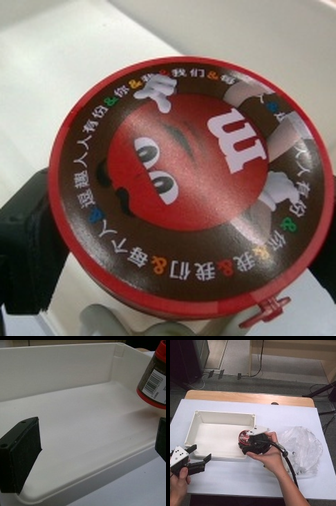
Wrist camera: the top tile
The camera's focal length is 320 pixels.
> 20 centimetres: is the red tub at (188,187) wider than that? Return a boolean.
False
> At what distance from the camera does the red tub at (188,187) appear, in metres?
0.069 metres.
